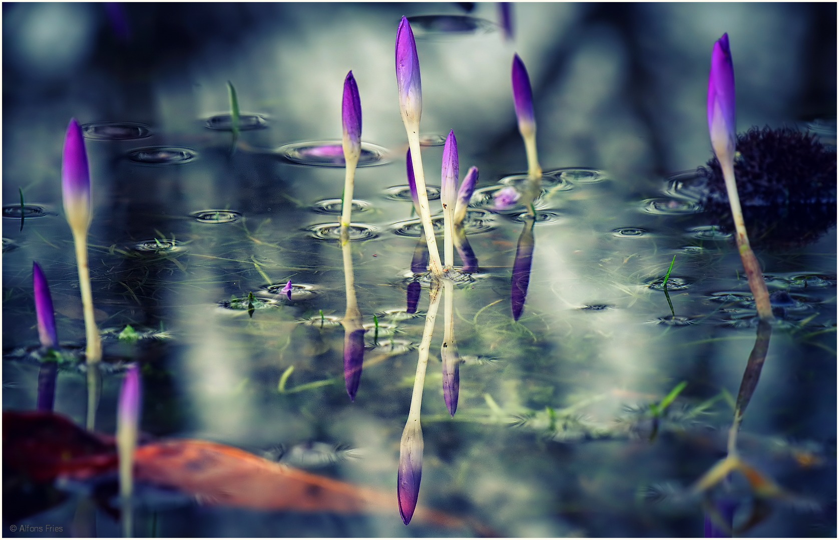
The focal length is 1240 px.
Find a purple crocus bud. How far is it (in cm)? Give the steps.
Location: (722, 101)
Edge pixels: (722, 35), (722, 158)
Apparent span = 158 - 35 = 123 px
True span ~ 3.7 cm
Distance from the camera = focal length * true span / apparent span = 1240 * 3.7 / 123 = 37.3 cm
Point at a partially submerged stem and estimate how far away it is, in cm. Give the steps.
Location: (745, 246)
Edge pixels: (723, 161), (767, 320)
Apparent span = sqrt((767 - 723)**2 + (320 - 161)**2) = 165 px
True span ~ 5.2 cm
Distance from the camera = focal length * true span / apparent span = 1240 * 5.2 / 165 = 39.1 cm
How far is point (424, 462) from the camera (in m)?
0.327
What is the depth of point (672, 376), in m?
0.358
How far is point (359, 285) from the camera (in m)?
0.420
